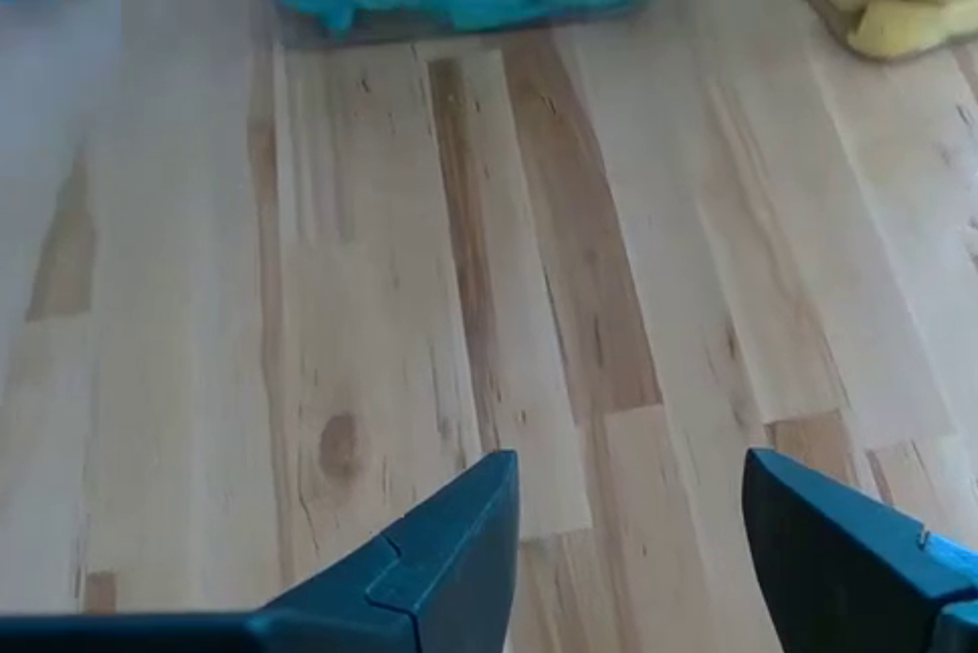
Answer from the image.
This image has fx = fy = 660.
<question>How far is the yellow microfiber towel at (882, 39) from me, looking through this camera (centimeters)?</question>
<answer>38.0</answer>
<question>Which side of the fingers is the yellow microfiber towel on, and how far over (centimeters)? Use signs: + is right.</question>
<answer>16.5</answer>
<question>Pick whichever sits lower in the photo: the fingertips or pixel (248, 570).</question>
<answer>pixel (248, 570)</answer>
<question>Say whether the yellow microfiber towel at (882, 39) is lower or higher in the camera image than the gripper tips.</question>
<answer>higher</answer>
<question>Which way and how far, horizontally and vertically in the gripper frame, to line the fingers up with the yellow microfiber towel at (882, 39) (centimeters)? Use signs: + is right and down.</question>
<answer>[16.5, -10.1]</answer>
